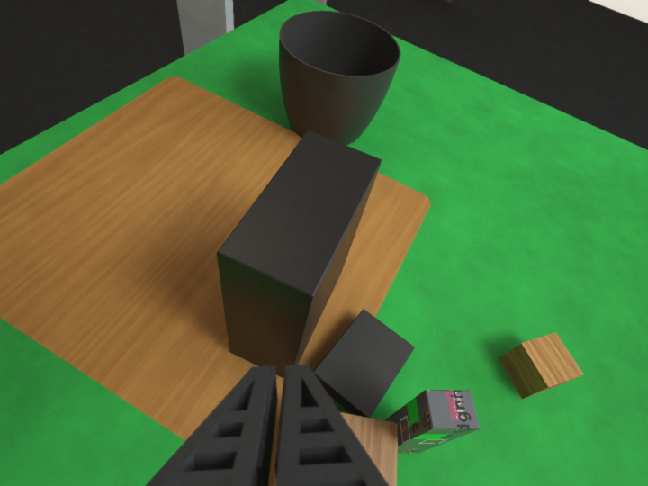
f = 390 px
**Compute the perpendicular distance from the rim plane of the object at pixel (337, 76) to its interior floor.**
approx. 11.7 centimetres

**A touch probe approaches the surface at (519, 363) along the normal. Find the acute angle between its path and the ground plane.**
approx. 0°

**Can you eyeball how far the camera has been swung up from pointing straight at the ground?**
approx. 36°

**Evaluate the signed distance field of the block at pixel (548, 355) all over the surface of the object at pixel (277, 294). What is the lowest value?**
approx. 18.0 centimetres

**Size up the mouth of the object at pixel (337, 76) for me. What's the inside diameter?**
approx. 14.5 centimetres

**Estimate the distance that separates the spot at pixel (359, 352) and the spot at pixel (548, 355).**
approx. 17.4 centimetres

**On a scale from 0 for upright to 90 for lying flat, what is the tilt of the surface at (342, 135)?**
approx. 15°

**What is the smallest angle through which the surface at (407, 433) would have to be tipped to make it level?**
approx. 90°

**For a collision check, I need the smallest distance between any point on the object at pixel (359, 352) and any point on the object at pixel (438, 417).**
approx. 1.2 centimetres

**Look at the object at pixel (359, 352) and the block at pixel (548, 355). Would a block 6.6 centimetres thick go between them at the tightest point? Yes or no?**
yes

